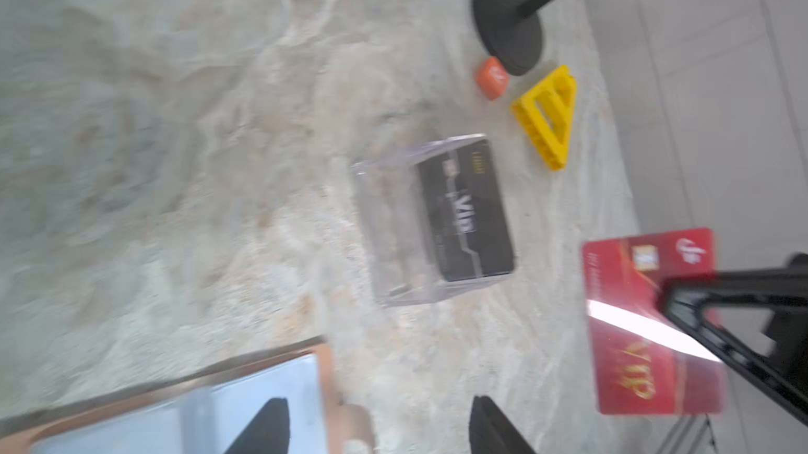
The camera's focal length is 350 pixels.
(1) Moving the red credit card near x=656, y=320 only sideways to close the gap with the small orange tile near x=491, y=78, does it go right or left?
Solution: left
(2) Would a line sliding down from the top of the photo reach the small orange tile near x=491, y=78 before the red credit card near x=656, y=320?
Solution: yes
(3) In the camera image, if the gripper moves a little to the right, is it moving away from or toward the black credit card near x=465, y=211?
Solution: toward
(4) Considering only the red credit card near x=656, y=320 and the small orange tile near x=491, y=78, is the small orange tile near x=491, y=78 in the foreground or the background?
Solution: the background
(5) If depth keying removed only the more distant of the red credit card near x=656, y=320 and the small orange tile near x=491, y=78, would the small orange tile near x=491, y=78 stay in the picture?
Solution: no
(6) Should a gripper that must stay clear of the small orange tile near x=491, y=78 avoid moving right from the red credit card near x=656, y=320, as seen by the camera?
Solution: no
